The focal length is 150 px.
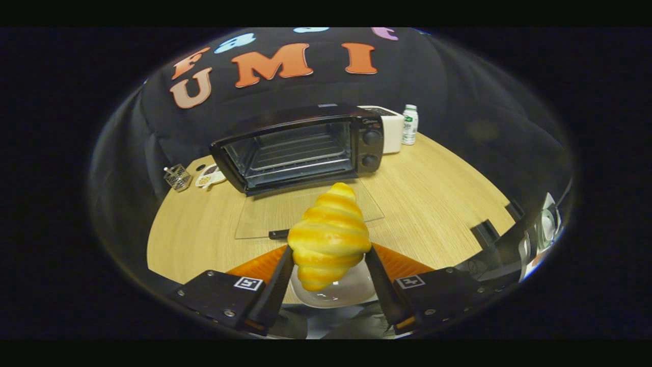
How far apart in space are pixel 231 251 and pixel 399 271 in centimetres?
27.0

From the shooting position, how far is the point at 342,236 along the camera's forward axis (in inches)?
4.13

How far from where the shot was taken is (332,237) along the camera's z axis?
10.6 centimetres

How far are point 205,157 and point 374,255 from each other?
0.774 meters

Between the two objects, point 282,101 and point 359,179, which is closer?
point 359,179

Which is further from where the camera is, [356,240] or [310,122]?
[310,122]

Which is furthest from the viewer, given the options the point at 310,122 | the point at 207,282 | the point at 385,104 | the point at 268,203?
the point at 385,104

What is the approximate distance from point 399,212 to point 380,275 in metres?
0.206

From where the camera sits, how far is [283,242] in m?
0.245

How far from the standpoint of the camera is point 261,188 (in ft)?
1.047

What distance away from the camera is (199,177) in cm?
41.7

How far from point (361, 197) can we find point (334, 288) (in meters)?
0.189

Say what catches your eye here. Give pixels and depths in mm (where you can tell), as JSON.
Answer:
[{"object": "croissant", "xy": [330, 237], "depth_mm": 106}, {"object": "wire rack", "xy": [295, 150]}, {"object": "small bottle", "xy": [409, 125]}, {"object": "small wire basket", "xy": [178, 177]}, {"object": "tabletop", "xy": [438, 204]}, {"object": "dark handle", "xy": [278, 234], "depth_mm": 236}]

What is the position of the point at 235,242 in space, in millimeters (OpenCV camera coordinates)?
(-126, 77, 253)

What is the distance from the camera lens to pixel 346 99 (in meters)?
0.525

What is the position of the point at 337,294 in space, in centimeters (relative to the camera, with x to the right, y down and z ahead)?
(5.4, 13.2, 16.5)

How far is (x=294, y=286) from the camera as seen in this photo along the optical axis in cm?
18.2

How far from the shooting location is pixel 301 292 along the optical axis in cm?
17.5
